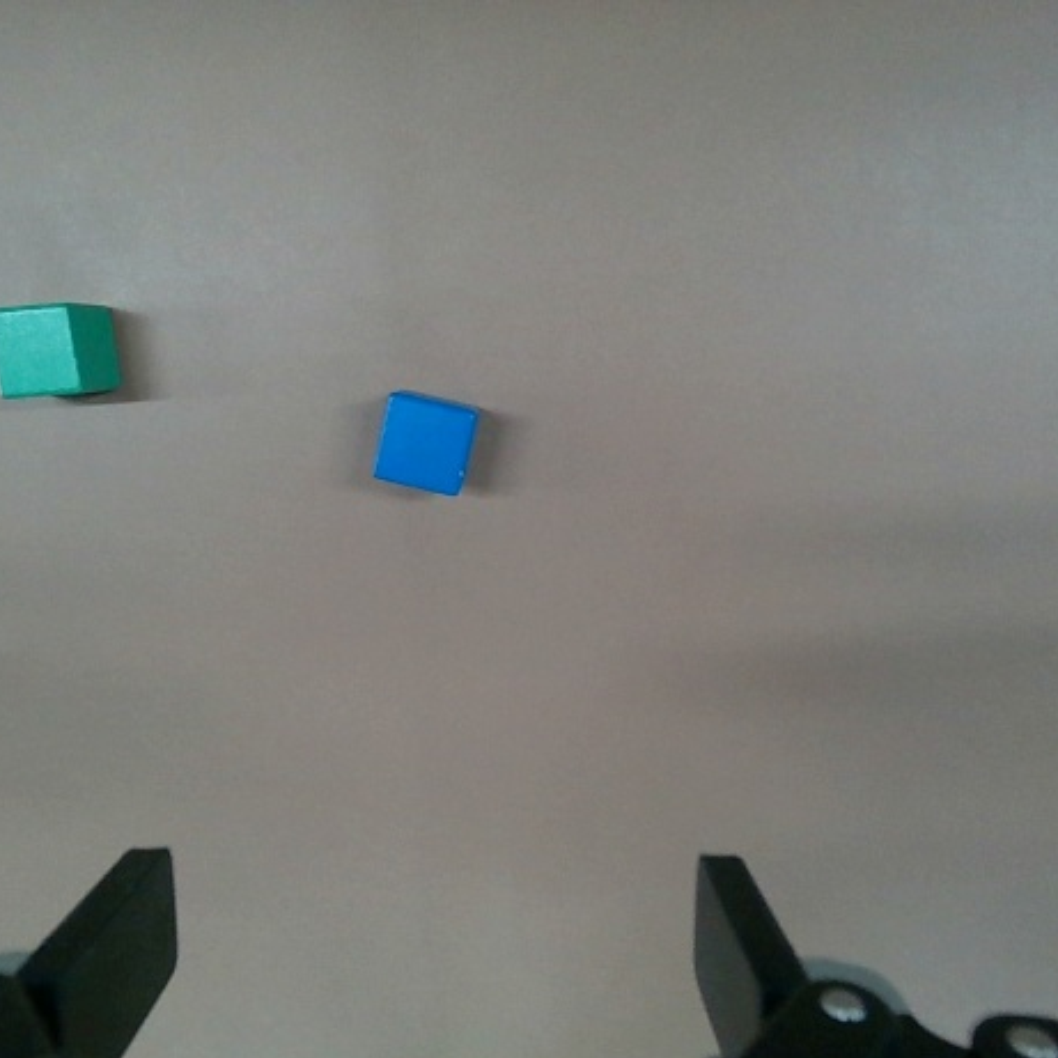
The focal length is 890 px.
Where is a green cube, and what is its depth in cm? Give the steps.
Pixel: (51, 349)
Opposite edges: (48, 303), (57, 394)
Size in pixels = √((57 − 48)² + (394 − 303)²) = 91 px
Real size ≈ 5.0 cm
Distance from the camera = focal length × real size / size in pixels = 890 × 5.0 / 91 = 48.9 cm
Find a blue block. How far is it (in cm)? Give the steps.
Pixel: (430, 434)
Opposite edges: (381, 432), (470, 454)
Size in pixels = √((470 − 381)² + (454 − 432)²) = 92 px
Real size ≈ 5.2 cm
Distance from the camera = focal length × real size / size in pixels = 890 × 5.2 / 92 = 50.3 cm
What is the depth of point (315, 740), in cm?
59.6
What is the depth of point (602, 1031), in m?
0.639
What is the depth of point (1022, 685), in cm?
56.5
